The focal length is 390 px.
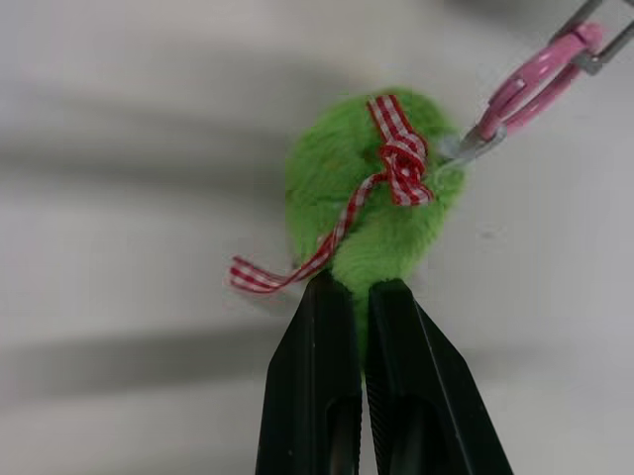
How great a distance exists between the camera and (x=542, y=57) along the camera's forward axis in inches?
2.63

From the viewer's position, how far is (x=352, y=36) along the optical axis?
110 mm

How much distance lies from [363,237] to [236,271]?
0.111 ft

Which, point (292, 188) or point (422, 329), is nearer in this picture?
point (422, 329)

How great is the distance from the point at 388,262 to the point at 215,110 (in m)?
0.057

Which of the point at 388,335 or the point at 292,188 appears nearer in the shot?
the point at 388,335

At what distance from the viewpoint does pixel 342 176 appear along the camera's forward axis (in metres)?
0.091

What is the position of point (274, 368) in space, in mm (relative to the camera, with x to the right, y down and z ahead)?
(-6, 23, 67)

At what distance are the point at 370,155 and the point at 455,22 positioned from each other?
69 millimetres

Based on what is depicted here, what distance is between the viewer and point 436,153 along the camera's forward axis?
0.294 ft

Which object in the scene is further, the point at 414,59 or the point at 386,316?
the point at 414,59

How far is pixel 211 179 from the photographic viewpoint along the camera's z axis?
0.097 metres

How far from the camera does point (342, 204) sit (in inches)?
3.49

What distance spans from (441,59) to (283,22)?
1.98 inches

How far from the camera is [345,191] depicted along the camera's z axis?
89 millimetres

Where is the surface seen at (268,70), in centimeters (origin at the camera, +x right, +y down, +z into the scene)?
(-1.1, -4.4, 10.2)

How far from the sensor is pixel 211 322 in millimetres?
96
